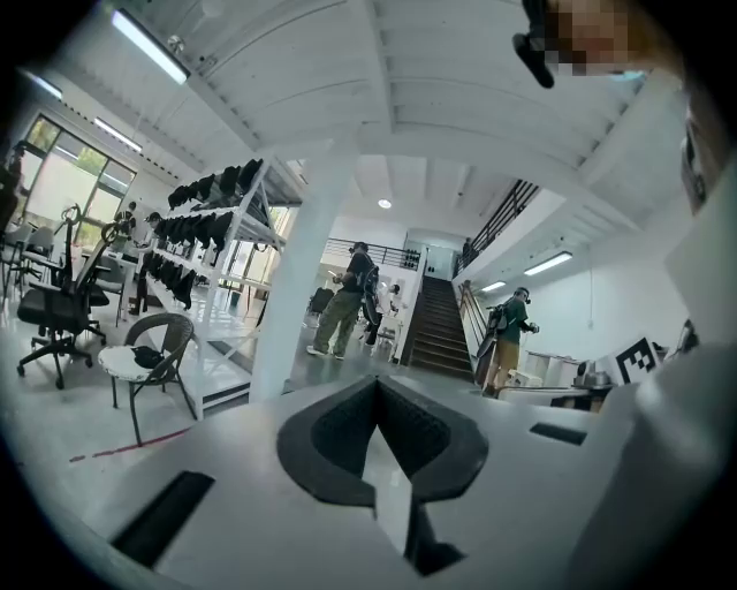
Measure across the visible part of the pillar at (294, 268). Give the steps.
True size ≈ 30.5 cm
Edges: (278, 264), (315, 275)
Apparent size = √((315 - 278)² + (275 - 264)²) = 39 px
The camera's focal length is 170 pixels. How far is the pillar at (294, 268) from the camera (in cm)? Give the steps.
Depth = focal length · true size / apparent size = 170 · 30.5 / 39 = 132.9 cm
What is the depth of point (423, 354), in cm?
308.1
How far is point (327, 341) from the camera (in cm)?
230.7
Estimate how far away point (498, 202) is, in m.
5.535
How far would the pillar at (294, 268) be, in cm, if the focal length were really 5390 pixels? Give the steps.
Depth = focal length · true size / apparent size = 5390 · 30.5 / 39 = 4215.3 cm
